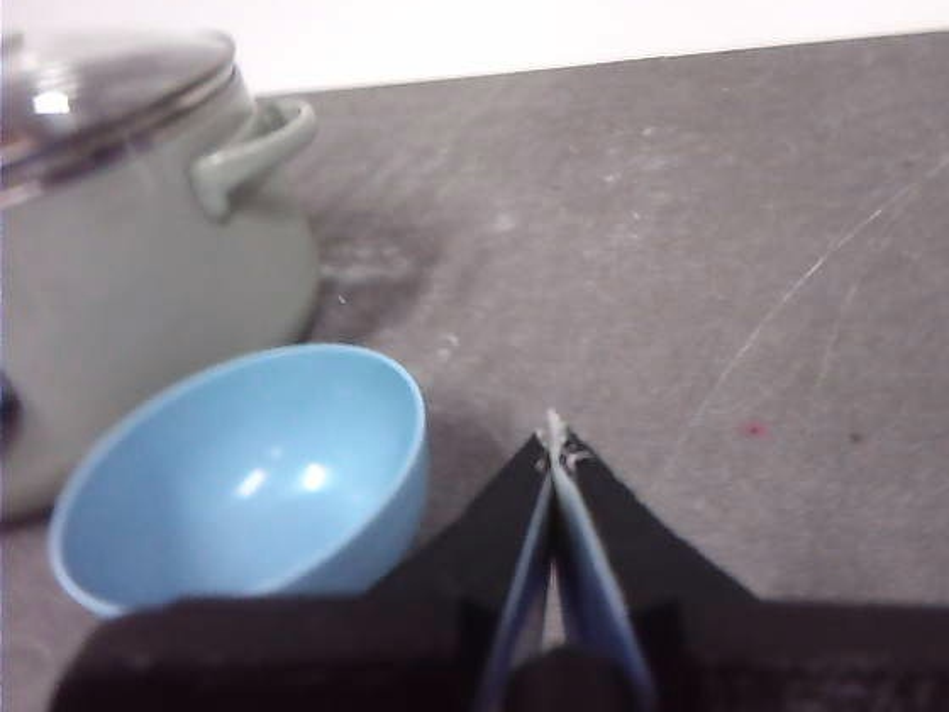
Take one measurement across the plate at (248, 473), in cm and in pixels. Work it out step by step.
Actual size ≈ 12.1 cm
Edge pixels: (59, 497), (426, 457)
Size in the image = √((426 - 59)² + (497 - 457)²) = 369 px
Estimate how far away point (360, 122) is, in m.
0.721
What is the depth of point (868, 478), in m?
0.276
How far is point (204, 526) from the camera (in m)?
0.284
